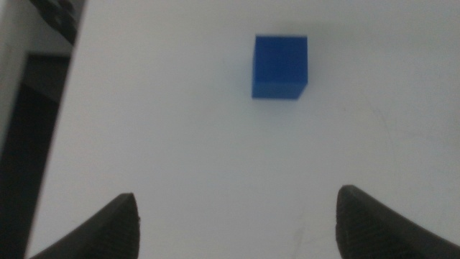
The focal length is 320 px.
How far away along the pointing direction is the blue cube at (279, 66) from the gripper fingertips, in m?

0.200 metres

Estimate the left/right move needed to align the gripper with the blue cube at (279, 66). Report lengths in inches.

1.7 inches to the right

